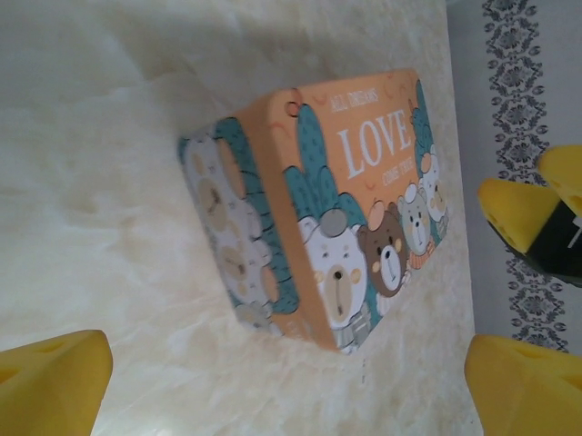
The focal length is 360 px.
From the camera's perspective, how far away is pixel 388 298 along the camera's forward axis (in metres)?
0.202

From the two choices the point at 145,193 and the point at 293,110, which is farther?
the point at 145,193

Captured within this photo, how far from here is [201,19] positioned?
0.692 feet

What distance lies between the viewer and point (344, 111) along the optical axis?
18.2cm

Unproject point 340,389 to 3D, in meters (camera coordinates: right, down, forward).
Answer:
(0.045, 0.136, 0.287)

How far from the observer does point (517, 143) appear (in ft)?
1.821

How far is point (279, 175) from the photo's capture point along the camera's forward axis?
0.495ft

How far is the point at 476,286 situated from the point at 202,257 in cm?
55.2

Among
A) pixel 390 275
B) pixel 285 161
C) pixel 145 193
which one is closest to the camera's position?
pixel 285 161

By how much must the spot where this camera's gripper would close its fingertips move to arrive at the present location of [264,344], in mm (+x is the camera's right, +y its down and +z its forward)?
(-14, 46, 137)

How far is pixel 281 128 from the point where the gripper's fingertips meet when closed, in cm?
9.0

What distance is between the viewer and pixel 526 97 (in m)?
0.545

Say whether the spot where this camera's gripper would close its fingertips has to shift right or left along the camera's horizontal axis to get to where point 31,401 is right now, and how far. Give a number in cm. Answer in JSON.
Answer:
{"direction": "left", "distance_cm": 4.9}

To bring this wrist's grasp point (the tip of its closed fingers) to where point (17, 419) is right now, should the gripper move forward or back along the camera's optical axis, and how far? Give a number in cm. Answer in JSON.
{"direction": "back", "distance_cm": 2.9}

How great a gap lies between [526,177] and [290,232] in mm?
545

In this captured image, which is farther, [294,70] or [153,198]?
[294,70]

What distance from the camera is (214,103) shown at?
0.701 feet

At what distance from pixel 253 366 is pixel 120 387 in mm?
83

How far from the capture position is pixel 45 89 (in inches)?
5.90

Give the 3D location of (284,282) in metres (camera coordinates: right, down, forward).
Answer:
(0.000, 0.030, 0.174)

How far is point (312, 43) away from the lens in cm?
29.0

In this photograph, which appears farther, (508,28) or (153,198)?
(508,28)

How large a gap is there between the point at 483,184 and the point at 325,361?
0.190 metres

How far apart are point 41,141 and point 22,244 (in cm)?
4.3

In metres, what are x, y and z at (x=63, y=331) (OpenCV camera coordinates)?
(-0.093, 0.047, 0.149)

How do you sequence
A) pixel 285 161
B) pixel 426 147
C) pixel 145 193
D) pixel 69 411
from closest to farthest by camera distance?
1. pixel 69 411
2. pixel 285 161
3. pixel 145 193
4. pixel 426 147

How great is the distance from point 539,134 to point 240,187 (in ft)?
1.836
